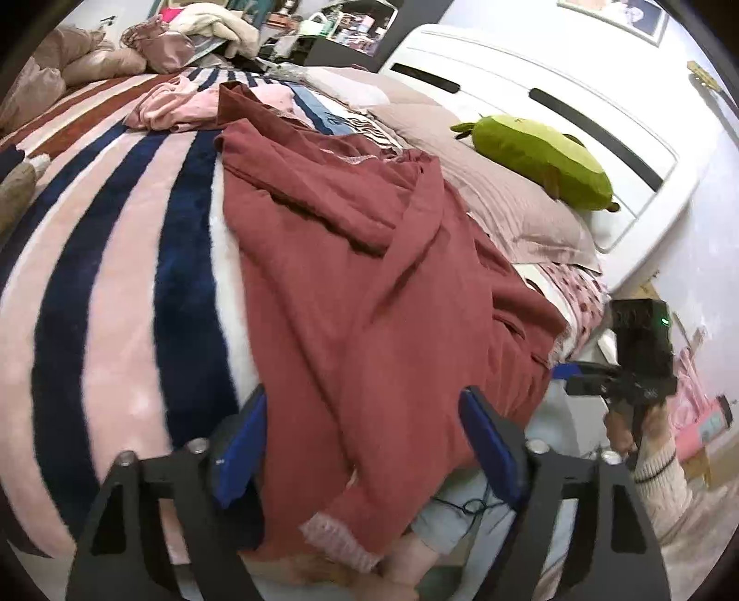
Identify the one closer to the camera: the spot at pixel (126, 296) or the spot at pixel (311, 172). Answer in a sentence.
Comparing how far the spot at pixel (126, 296) and the spot at pixel (311, 172) are from the camera, the nearer is the spot at pixel (126, 296).
Let me know the depth of the spot at pixel (429, 467). Answer in a sentence.
In camera coordinates, the spot at pixel (429, 467) has a depth of 11.0 centimeters.
Estimate depth: the spot at pixel (372, 260). Answer in a sentence.
The camera sees the spot at pixel (372, 260) at a depth of 19.2 centimeters.
Does the spot at pixel (309, 425) lie beyond 6 centimeters of the camera?
Yes.
